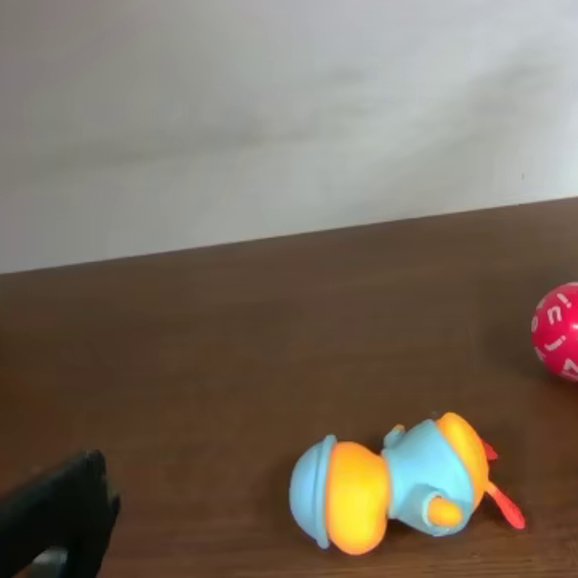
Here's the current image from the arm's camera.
> Should the gripper go down or up in the frame to widen its gap from the duck toy?
[A] up [B] down
[A]
> Is the duck toy located left or right of the gripper in the camera view?
[A] right [B] left
[A]
